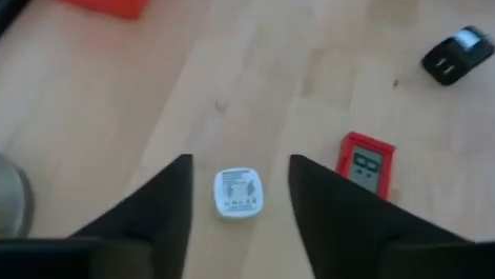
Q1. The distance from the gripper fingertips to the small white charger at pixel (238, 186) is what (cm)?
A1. about 10.7 cm

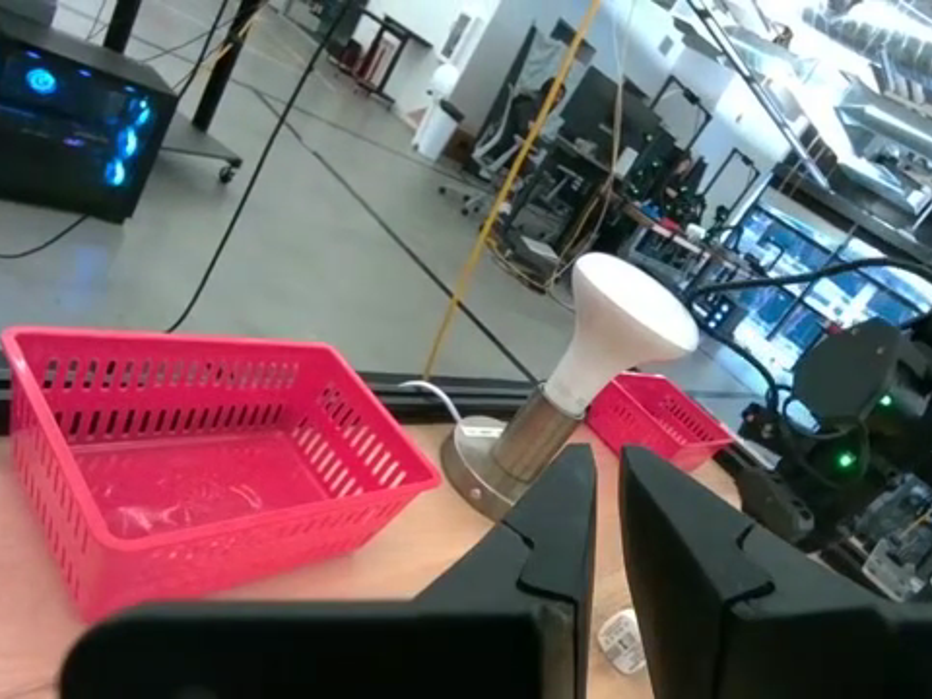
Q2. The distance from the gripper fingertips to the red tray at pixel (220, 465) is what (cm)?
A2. about 26.4 cm

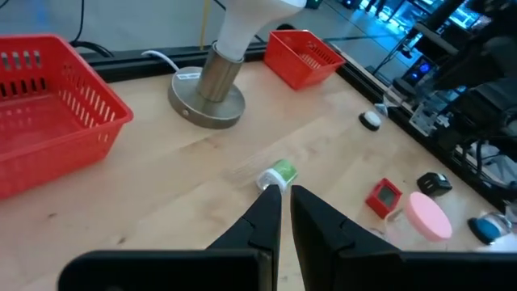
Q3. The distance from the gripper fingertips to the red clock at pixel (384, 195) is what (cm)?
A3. about 30.9 cm

